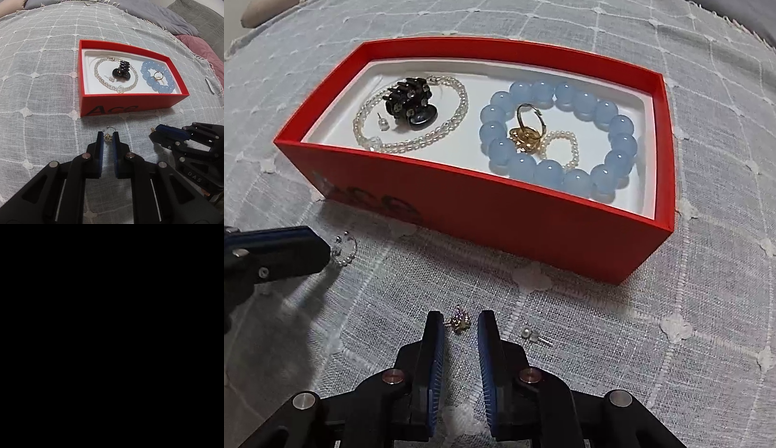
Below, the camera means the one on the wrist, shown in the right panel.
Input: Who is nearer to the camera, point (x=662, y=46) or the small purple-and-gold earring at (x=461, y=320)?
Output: small purple-and-gold earring at (x=461, y=320)
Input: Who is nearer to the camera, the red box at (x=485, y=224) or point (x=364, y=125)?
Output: red box at (x=485, y=224)
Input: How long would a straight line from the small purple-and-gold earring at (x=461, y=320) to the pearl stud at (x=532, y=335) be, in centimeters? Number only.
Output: 3.2
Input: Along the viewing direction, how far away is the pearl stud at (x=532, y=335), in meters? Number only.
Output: 0.119
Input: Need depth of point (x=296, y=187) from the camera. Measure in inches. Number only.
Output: 6.7
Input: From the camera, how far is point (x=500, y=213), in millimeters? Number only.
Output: 108
